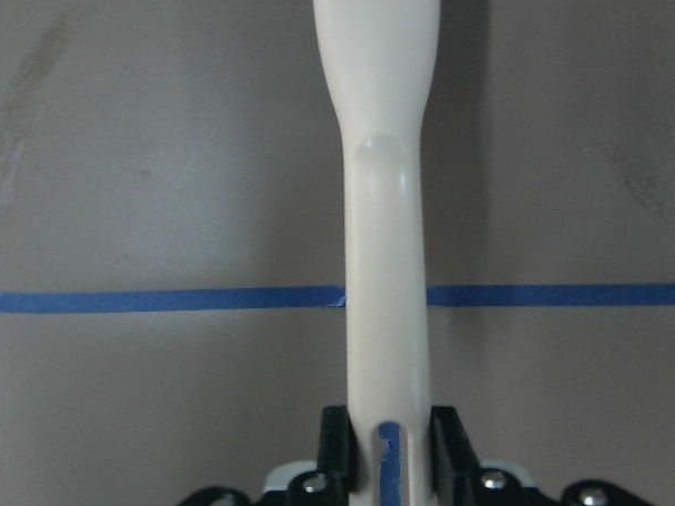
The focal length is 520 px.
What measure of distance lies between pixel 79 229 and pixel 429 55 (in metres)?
0.177

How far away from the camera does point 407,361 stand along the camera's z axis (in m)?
0.139

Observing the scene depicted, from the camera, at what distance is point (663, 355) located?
0.226m

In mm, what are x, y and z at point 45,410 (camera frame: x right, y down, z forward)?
(-147, 79, 263)

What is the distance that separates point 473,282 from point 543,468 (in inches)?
3.85

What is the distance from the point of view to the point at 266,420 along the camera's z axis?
0.827 ft

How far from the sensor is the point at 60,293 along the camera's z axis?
0.817 ft

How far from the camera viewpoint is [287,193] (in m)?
0.229

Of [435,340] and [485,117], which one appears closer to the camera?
[485,117]

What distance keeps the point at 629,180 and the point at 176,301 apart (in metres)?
0.206

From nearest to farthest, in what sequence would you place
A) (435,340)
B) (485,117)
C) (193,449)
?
(485,117), (435,340), (193,449)

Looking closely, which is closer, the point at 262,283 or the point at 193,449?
the point at 262,283

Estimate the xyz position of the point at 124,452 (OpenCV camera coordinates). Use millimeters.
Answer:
(-108, 101, 263)

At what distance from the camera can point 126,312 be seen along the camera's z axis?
24.7 centimetres

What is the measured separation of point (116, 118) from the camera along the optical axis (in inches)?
9.04

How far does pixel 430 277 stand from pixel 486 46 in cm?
9.9

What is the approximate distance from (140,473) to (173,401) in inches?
1.79

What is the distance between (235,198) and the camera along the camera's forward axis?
23.1 centimetres

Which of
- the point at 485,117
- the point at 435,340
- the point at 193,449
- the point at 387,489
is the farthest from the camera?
the point at 193,449

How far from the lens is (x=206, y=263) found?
0.783ft

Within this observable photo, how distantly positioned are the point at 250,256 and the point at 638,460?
0.203m

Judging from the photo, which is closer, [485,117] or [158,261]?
[485,117]

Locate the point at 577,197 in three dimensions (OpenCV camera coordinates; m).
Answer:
(0.101, -0.024, 0.217)
